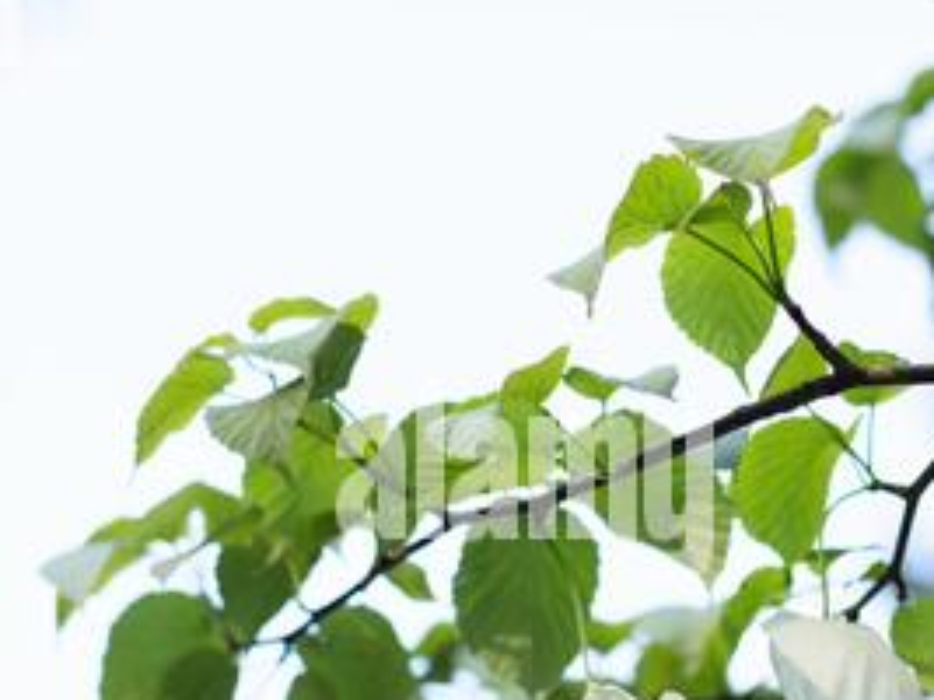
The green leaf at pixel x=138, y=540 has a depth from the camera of 1.67 m.
